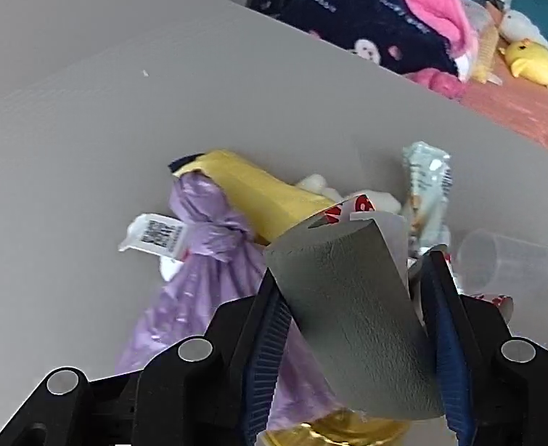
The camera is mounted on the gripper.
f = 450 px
[INFO] depth reading for the spot at (377, 108) (centimeters): 41.4
[INFO] larger camera distance the spot at (192, 245) or the spot at (397, 351): spot at (192, 245)
[INFO] the spot at (143, 81) rearward offset from the spot at (424, 190) (centimeters): 8.6
